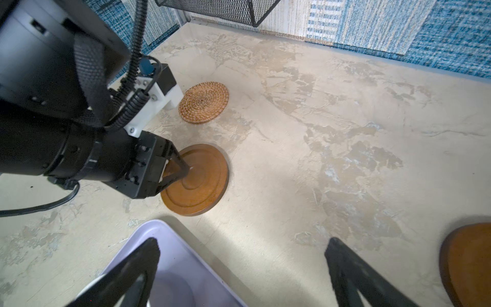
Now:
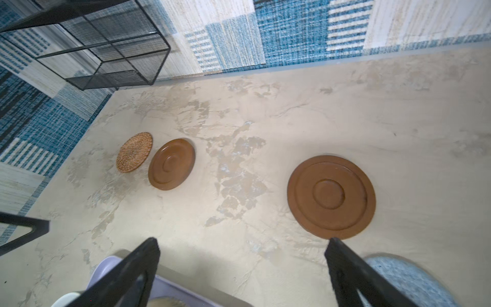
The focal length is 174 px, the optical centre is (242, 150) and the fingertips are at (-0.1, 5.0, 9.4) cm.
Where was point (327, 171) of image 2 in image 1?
out of view
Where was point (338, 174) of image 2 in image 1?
out of view
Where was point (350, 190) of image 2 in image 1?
out of view
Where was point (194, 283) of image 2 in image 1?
out of view
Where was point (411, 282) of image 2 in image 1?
out of view
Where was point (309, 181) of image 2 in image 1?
[488, 256]
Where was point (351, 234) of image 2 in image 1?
out of view
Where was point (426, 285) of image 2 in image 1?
out of view
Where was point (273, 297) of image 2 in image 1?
out of view
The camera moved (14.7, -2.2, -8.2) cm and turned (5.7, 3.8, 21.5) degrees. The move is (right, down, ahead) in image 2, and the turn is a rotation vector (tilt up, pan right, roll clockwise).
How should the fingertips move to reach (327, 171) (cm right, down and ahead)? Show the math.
Match in image 1: out of view, so can't triangulate
Estimated depth ≈ 25.4 cm
Right of the camera ≈ 12.5 cm
Down from the camera ≈ 2.9 cm
From the fingertips = (right, down, depth) − fingertips = (12.5, 2.9, 25.4) − (-0.1, 5.0, 9.4) = (12.6, -2.1, 16.0) cm
Between the fingers? no
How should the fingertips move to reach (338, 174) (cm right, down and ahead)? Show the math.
Match in image 1: out of view, so can't triangulate
Estimated depth ≈ 24.7 cm
Right of the camera ≈ 13.8 cm
Down from the camera ≈ 3.1 cm
From the fingertips = (right, down, depth) − fingertips = (13.8, 3.1, 24.7) − (-0.1, 5.0, 9.4) = (13.9, -1.9, 15.3) cm
Between the fingers? no
